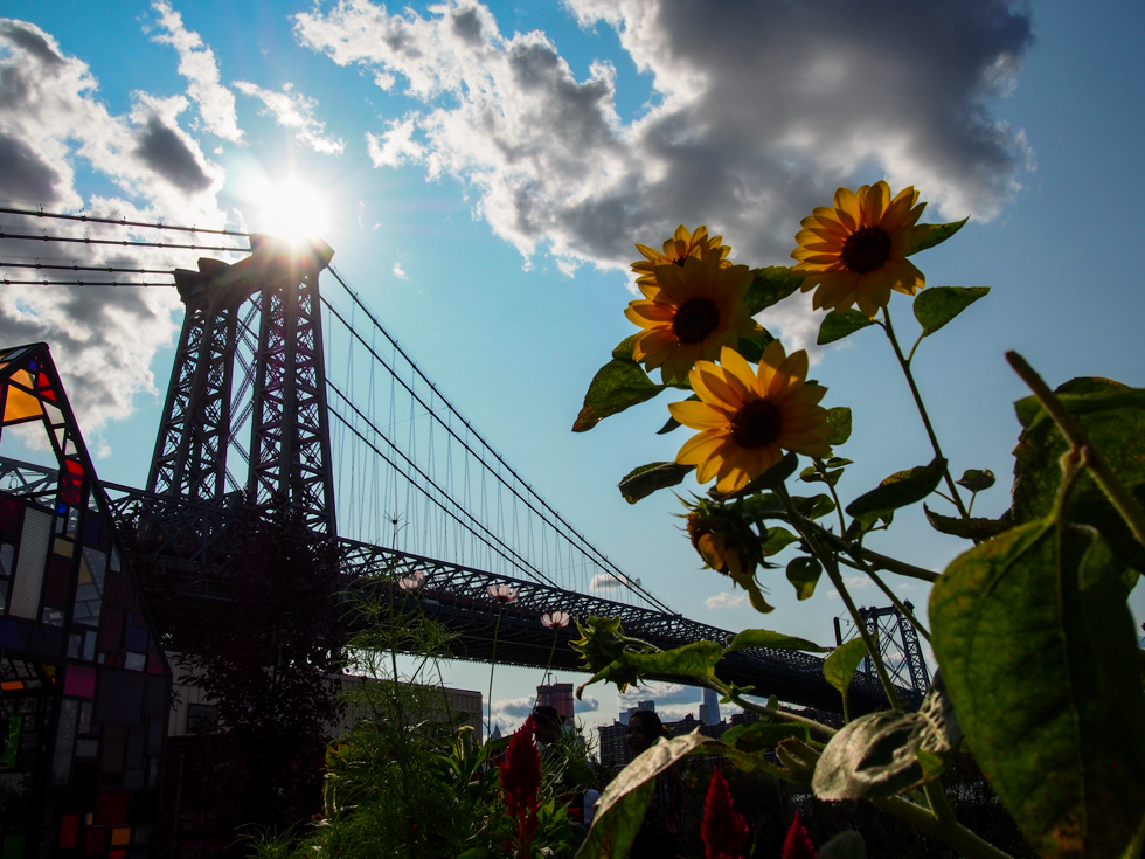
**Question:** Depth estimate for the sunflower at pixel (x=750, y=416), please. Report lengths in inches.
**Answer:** 28 inches

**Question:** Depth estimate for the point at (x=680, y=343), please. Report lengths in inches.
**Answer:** 32 inches

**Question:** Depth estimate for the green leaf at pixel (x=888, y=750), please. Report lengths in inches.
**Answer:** 21 inches

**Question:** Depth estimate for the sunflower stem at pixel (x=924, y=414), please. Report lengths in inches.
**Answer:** 29 inches

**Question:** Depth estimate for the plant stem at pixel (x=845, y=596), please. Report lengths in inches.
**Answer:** 27 inches

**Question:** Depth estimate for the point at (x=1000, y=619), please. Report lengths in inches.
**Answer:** 18 inches

